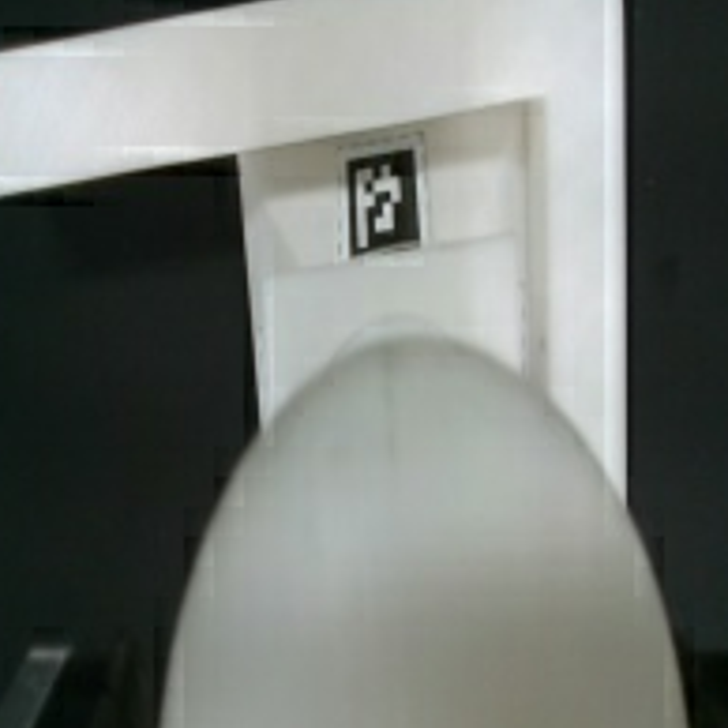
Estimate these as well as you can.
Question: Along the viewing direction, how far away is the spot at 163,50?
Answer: 15.3 centimetres

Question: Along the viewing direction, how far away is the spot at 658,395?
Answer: 19.0 centimetres

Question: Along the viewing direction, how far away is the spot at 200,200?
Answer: 18.8 centimetres

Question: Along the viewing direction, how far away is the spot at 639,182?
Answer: 18.2 centimetres

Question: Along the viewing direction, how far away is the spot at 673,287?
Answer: 18.6 centimetres

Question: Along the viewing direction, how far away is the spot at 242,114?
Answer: 15.5 centimetres

